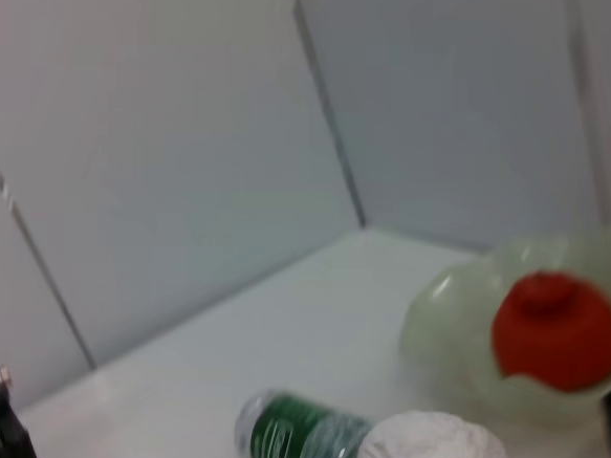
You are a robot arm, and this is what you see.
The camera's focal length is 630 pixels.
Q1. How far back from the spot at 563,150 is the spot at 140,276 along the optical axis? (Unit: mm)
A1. 259

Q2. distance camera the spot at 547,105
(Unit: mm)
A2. 548

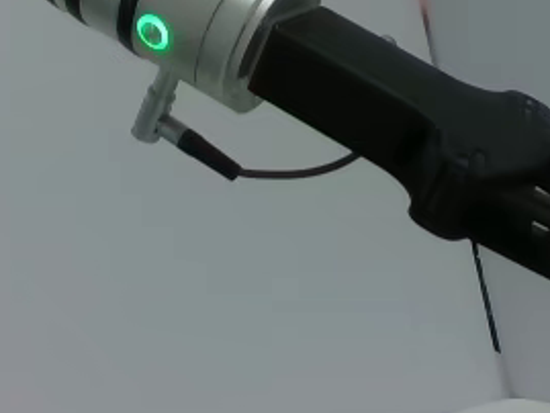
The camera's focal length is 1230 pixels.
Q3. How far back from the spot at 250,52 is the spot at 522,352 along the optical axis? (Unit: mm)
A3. 516

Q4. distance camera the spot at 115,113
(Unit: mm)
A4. 887

